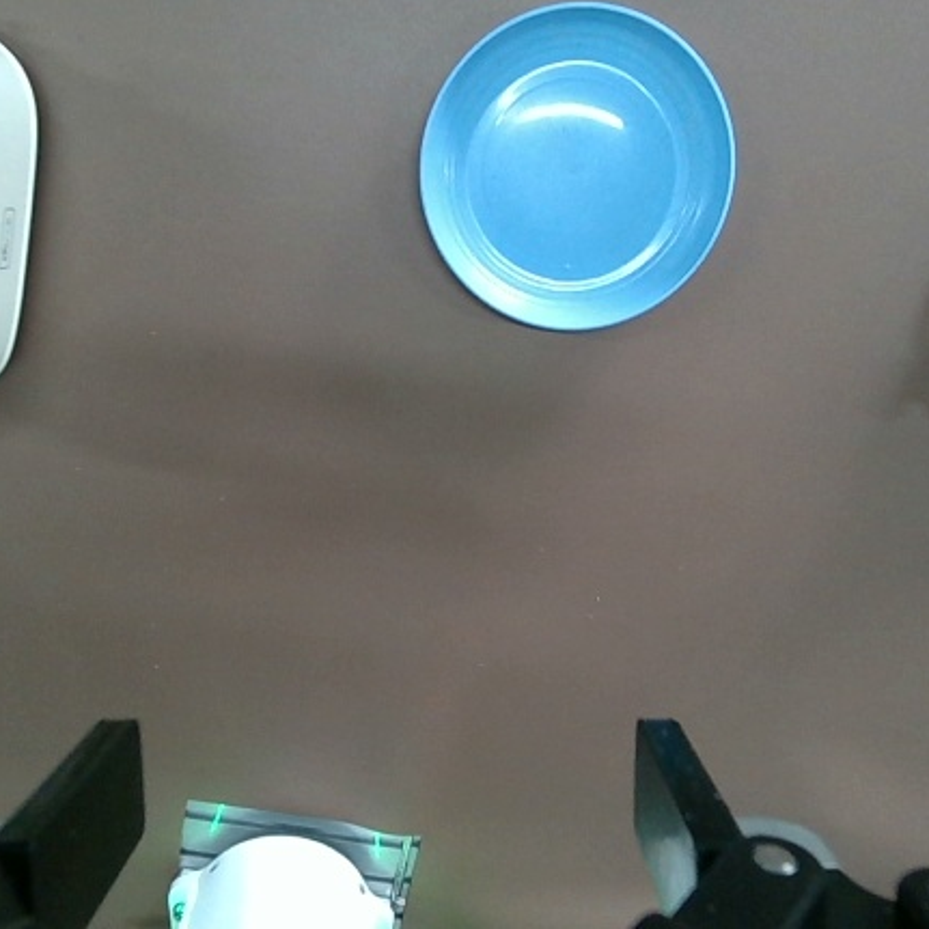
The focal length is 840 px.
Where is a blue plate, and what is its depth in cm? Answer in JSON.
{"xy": [580, 164], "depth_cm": 54.3}
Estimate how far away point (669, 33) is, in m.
0.499
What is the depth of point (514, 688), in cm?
66.0
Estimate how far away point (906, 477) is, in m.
0.618
